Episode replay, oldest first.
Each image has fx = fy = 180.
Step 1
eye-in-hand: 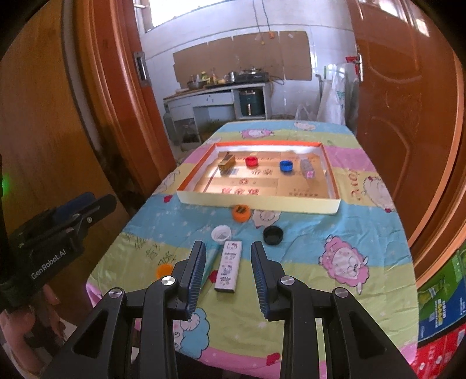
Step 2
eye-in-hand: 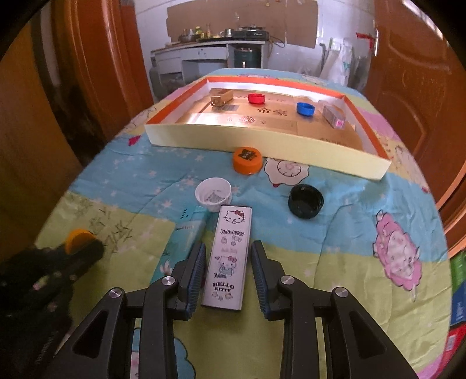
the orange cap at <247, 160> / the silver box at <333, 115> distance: 17.0 cm
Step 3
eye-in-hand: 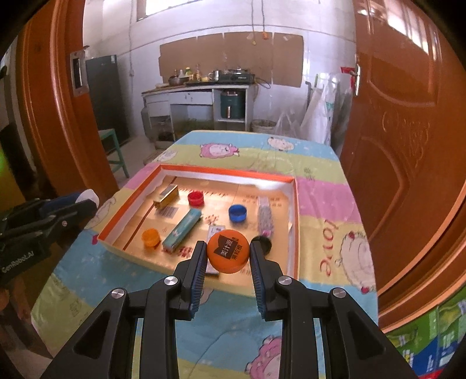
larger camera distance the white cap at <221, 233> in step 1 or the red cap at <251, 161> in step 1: the red cap
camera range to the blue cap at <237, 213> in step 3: 30.0 cm
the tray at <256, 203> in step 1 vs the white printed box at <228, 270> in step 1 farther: the tray
